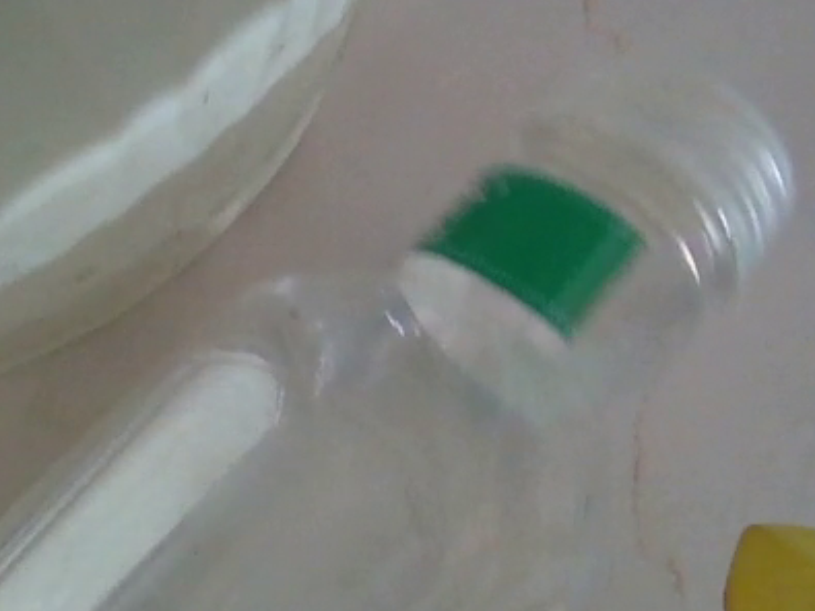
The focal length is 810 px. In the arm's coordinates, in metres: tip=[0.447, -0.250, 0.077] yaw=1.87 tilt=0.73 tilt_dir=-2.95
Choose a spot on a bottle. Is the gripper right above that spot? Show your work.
Bottle: at (312, 560)
Where the gripper would land: (291, 545)
Error right in the image ≈ 0.004 m
Error up in the image ≈ -0.002 m
Image right, in the arm's axes = (cos(yaw), sin(yaw)) = (cos(1.87), sin(1.87)) = (-0.295, 0.956)
Image up, in the arm's axes = (-sin(yaw), cos(yaw)) = (-0.956, -0.295)
Move = error right × image right + error up × image up = 0.004 × (-0.295, 0.956) + (-0.002) × (-0.956, -0.295) = (0.001, 0.004) m
Target = tip + move = (0.447, -0.250) + (0.001, 0.004) = (0.448, -0.246) m
Length of the move = √(0.001² + 0.004²) = 0.004 m
Lined up (within 0.02 m)? 0.004 < 0.02, so yes
